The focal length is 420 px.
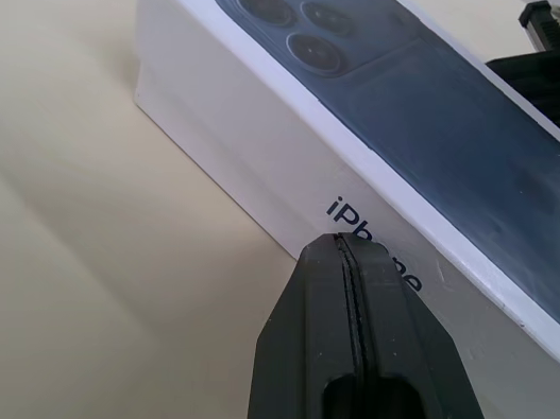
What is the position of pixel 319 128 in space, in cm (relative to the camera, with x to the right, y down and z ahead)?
(0.9, -1.8, 9.3)

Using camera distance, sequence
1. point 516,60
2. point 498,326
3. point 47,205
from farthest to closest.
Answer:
point 516,60, point 47,205, point 498,326

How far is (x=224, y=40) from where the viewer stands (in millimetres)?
101

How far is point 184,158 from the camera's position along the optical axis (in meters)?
0.141

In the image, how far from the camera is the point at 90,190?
0.401 feet

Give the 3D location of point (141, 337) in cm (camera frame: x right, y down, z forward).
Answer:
(-3.4, 3.2, 10.4)

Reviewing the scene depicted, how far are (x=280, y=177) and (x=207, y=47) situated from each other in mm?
37

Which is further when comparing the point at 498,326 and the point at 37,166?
the point at 37,166

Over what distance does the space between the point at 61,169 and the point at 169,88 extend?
0.039 m

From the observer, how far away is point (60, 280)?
4.18 inches

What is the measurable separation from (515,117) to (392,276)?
9.6cm

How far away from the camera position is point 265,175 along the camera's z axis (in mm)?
111

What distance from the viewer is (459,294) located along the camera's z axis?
86 mm

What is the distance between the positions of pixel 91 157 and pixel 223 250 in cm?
4.9

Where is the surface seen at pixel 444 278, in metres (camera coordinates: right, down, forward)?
(0.035, 0.015, 0.087)

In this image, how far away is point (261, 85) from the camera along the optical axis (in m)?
0.098

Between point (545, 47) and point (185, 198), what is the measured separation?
0.544 ft

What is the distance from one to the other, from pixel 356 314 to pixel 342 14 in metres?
0.101

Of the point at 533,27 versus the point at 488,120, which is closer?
the point at 488,120

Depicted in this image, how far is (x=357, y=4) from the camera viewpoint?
0.137m

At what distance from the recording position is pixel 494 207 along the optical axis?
0.100 m

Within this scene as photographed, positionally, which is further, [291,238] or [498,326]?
[291,238]

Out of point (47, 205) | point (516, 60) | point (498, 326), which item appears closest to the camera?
point (498, 326)
